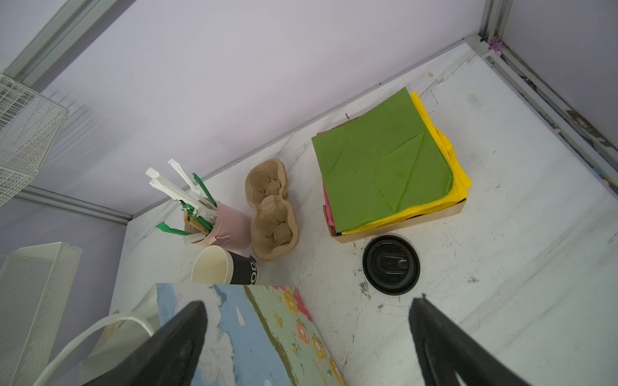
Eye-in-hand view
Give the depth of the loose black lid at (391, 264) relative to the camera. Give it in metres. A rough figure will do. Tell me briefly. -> The loose black lid at (391, 264) lies at roughly 0.35 m from the camera.
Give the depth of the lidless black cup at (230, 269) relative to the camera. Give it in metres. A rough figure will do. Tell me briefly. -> The lidless black cup at (230, 269) lies at roughly 0.38 m from the camera.
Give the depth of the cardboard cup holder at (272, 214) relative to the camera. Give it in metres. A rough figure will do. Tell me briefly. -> The cardboard cup holder at (272, 214) lies at roughly 0.46 m from the camera.
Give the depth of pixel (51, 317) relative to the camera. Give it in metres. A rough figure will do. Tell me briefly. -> Pixel (51, 317) lies at roughly 0.48 m from the camera.
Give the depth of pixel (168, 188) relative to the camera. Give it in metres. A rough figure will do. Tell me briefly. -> Pixel (168, 188) lies at roughly 0.42 m from the camera.
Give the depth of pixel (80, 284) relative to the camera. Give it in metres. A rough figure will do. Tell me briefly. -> Pixel (80, 284) lies at roughly 0.63 m from the camera.
